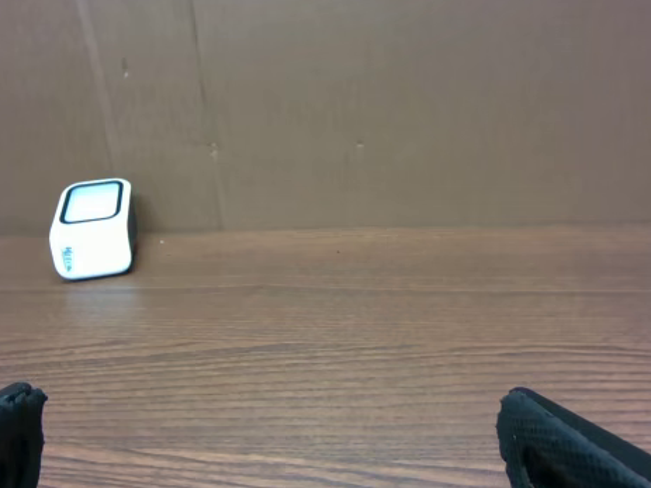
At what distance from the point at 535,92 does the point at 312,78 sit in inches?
10.34

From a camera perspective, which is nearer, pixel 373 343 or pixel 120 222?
pixel 373 343

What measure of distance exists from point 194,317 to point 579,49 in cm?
51.8

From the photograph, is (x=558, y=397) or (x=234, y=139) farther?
(x=234, y=139)

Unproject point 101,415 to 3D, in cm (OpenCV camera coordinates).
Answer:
(-17.2, 13.2, 33.5)

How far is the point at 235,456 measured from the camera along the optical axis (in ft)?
0.995

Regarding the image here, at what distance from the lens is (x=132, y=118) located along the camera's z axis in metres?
0.585

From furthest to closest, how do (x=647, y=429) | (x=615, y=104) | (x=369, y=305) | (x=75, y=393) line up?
(x=615, y=104), (x=369, y=305), (x=75, y=393), (x=647, y=429)

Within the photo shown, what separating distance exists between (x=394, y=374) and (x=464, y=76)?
368 millimetres

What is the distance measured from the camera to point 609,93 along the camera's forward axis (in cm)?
55.9

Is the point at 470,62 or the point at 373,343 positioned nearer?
the point at 373,343

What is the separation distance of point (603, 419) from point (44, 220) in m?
0.717

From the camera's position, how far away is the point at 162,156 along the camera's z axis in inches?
23.90

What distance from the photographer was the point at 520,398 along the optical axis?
92 mm

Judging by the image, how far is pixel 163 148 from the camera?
0.602 metres

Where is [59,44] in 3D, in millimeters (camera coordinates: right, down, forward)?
(-338, -255, 545)

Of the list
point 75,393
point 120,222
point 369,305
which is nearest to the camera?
point 75,393

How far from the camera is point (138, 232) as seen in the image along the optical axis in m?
0.656

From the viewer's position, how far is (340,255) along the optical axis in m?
0.569

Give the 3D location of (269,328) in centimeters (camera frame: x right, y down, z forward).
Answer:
(-5.4, 8.1, 43.3)

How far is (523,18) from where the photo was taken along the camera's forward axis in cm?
52.6

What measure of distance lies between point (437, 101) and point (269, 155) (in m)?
0.220

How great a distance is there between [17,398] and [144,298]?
1.421 ft
